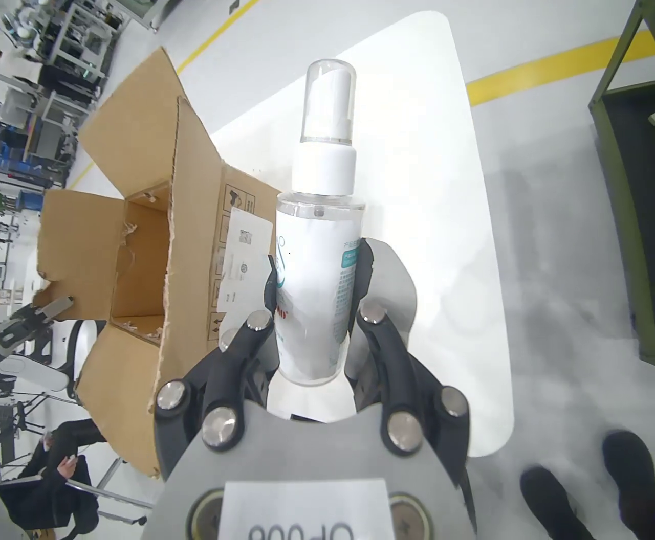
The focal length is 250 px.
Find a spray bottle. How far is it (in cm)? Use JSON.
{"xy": [319, 216], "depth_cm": 9.5}
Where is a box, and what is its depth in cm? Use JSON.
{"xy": [137, 263], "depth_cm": 46.7}
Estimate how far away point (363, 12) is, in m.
1.15
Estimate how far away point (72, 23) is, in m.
3.19
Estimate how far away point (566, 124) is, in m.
0.65
